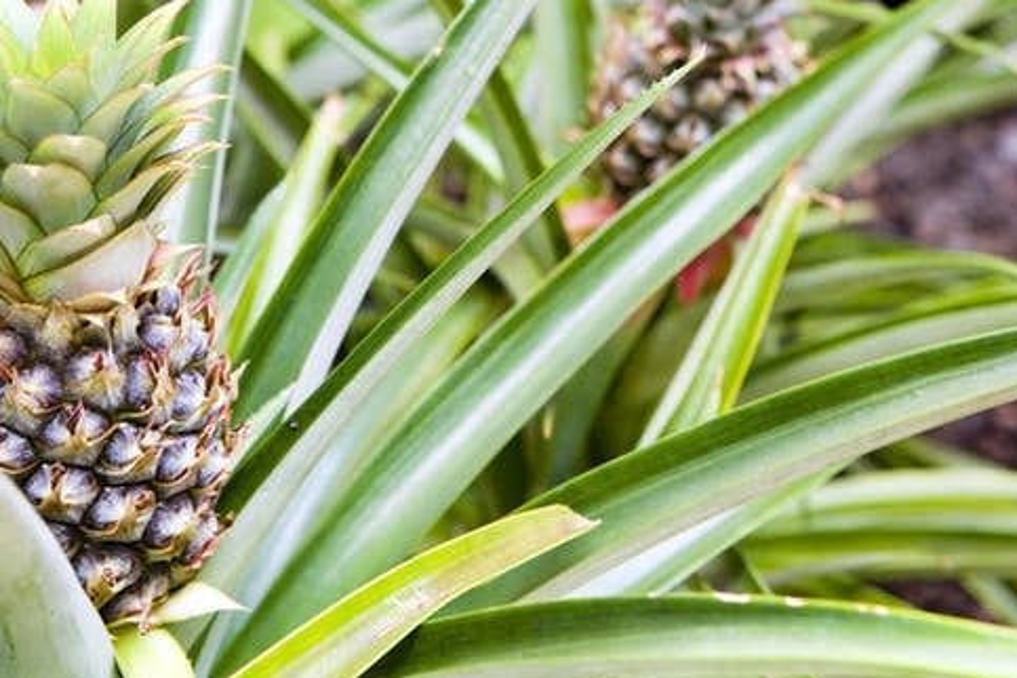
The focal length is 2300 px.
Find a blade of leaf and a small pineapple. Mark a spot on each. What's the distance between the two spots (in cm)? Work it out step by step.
Blade of leaf: at (365, 382), depth ≈ 80.0 cm
Small pineapple: at (72, 287), depth ≈ 75.7 cm
Offset in the image plane ≈ 10.1 cm
Depth offset = 80.0 - 75.7 = 4.3 cm
Distance = √(offset in the image plane² + depth offset²) = √(10.1² + 4.3²) = 11.0 cm
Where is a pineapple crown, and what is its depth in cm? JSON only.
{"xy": [57, 148], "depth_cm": 73.3}
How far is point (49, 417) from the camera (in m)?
0.76
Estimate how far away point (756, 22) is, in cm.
102.9
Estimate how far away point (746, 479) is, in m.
0.80
